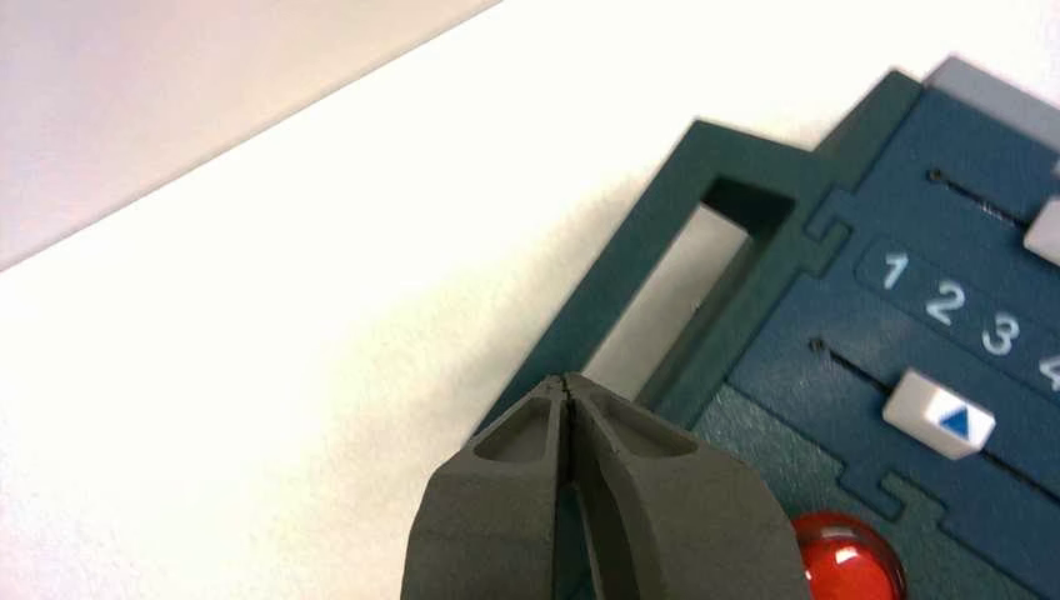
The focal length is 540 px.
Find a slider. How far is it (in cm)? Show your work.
Pixel: (938, 419)
Endpoints: (924, 443), (954, 391)
Span in pixels = √((954 − 924)² + (443 − 391)²) = 60 px
Physical span ≈ 1.5 cm
Depth = focal length × physical span ÷ span in pixels = 540 × 1.5 ÷ 60 = 13.5 cm
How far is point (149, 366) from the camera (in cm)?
26.9
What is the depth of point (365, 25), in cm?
26.4
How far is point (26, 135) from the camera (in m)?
0.235
